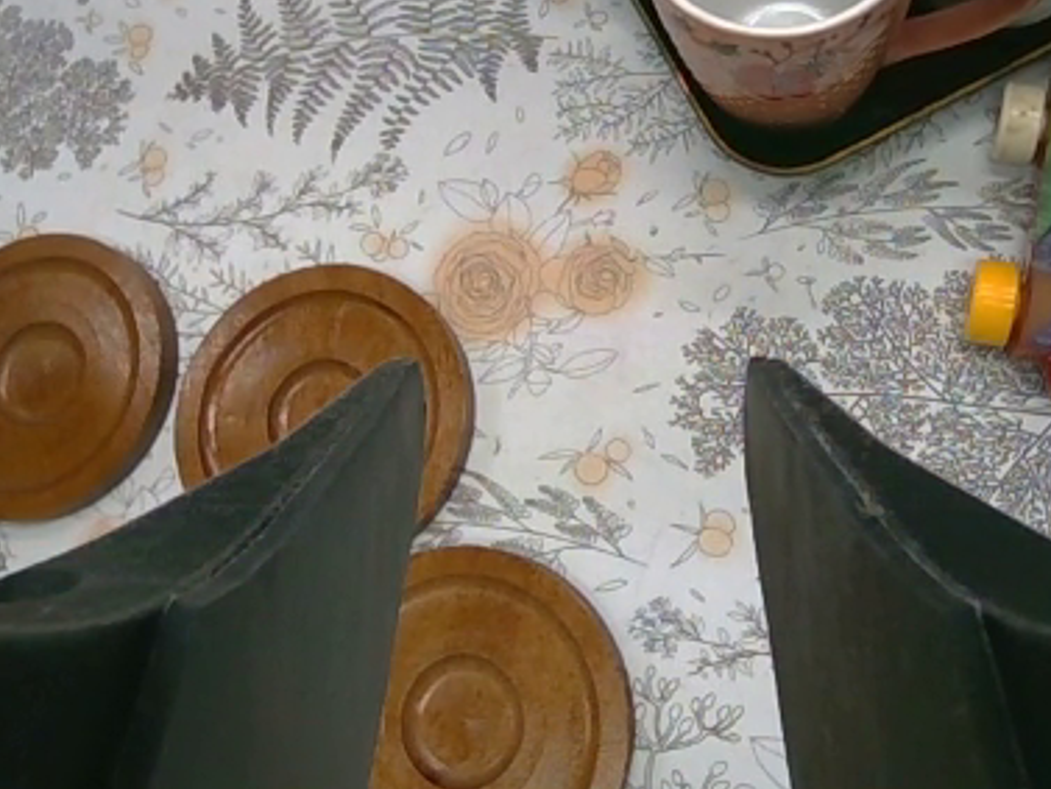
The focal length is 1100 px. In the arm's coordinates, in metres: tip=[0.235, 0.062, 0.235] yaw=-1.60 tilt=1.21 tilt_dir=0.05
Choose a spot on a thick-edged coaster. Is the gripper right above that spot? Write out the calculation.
Thick-edged coaster: at (508, 717)
Going straight down, the gripper lands at: (725, 521)
Error right in the picture: about -0.069 m
Error up in the picture: about -0.060 m
Picture right, in the arm's axes = (cos(yaw), sin(yaw)) = (cos(-1.60), sin(-1.60)) = (-0.029, -1.000)
Picture up, in the arm's axes = (-sin(yaw), cos(yaw)) = (1.000, -0.029)
Move = error right * picture right + error up * picture up = -0.069 * (-0.029, -1.000) + (-0.060) * (1.000, -0.029) = (-0.058, 0.071) m
New position = tip + move = (0.235, 0.062) + (-0.058, 0.071) = (0.177, 0.133) m
Distance to move = sqrt((-0.058)^2 + 0.071^2) = 0.092 m
Lined up (within 0.02 m)? 0.092 >= 0.02, so no
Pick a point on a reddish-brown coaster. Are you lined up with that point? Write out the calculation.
Reddish-brown coaster: at (43, 366)
Going straight down, the gripper lands at: (725, 521)
Error right in the picture: about -0.256 m
Error up in the picture: about 0.060 m
Picture right, in the arm's axes = (cos(yaw), sin(yaw)) = (cos(-1.60), sin(-1.60)) = (-0.029, -1.000)
Picture up, in the arm's axes = (-sin(yaw), cos(yaw)) = (1.000, -0.029)
Move = error right * picture right + error up * picture up = -0.256 * (-0.029, -1.000) + 0.060 * (1.000, -0.029) = (0.067, 0.254) m
New position = tip + move = (0.235, 0.062) + (0.067, 0.254) = (0.302, 0.316) m
Distance to move = sqrt(0.067^2 + 0.254^2) = 0.263 m
Lined up (within 0.02 m)? 0.263 >= 0.02, so no
